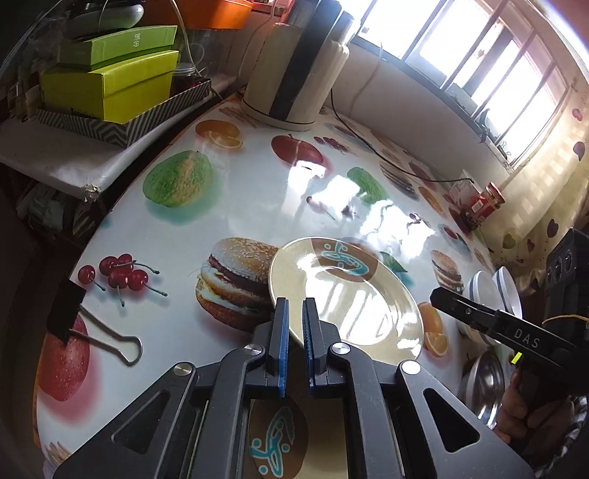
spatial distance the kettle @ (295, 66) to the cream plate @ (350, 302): 32 centimeters
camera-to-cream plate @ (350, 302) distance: 19 centimeters
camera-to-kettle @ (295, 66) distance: 25 centimeters
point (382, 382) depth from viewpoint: 6 centimeters
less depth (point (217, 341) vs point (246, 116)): point (217, 341)
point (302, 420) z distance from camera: 13 centimeters
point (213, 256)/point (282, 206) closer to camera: point (213, 256)
